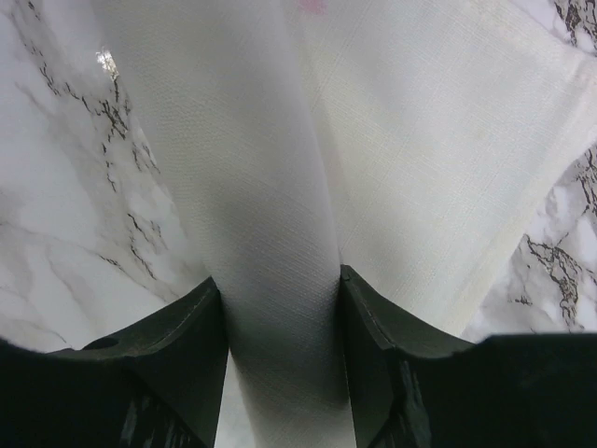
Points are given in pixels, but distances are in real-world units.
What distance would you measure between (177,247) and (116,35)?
0.08 metres

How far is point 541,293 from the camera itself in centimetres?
15.9

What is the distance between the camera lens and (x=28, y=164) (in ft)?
0.47

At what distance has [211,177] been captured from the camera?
0.12 metres

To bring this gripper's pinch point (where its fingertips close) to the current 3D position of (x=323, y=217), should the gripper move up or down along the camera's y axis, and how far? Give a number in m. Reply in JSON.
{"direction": "up", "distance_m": 0.023}

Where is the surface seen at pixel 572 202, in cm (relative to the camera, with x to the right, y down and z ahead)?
(11.2, -1.0, 14.9)

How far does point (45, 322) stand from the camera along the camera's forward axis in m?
0.16

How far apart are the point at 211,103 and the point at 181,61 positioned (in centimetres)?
1.6

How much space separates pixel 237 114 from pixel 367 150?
0.181 ft

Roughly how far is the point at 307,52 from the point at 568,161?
0.11m

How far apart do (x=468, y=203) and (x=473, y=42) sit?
60 millimetres

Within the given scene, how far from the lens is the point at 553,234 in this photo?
0.500ft

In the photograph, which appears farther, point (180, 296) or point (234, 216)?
point (180, 296)

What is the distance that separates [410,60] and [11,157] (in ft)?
0.52

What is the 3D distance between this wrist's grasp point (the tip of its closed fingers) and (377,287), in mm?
40

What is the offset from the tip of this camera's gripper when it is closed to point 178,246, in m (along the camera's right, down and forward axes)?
(-0.045, -0.011, 0.004)

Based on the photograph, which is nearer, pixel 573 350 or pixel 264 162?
pixel 573 350

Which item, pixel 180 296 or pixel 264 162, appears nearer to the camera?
pixel 264 162

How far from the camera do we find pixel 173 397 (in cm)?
7.6

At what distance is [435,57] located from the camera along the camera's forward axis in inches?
5.31

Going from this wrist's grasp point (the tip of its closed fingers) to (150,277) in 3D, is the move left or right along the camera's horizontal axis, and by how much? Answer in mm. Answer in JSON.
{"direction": "left", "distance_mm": 58}

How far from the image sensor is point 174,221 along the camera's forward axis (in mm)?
150

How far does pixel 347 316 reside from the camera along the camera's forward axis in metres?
0.12

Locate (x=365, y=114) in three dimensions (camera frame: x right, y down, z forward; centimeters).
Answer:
(2.5, -4.3, 14.0)

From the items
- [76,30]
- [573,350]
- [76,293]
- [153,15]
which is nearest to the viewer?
[573,350]

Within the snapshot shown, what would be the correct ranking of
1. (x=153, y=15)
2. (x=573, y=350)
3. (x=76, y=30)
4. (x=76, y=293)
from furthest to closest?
(x=76, y=293) → (x=76, y=30) → (x=153, y=15) → (x=573, y=350)

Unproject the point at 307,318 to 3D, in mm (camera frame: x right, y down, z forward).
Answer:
(2, 31, 121)
